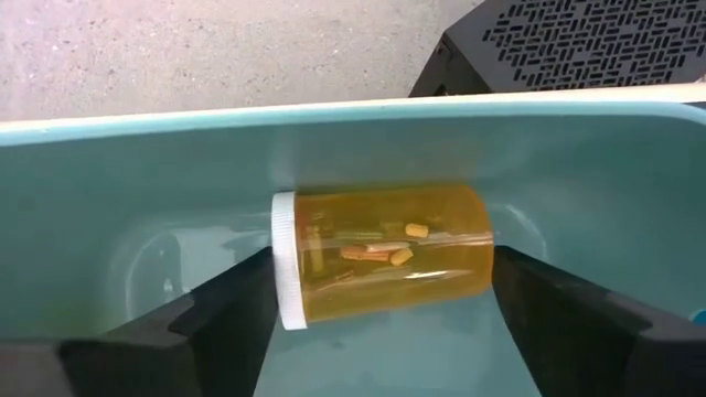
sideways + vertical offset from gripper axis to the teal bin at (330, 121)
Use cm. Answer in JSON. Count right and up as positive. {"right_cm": -1.5, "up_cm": 4.7}
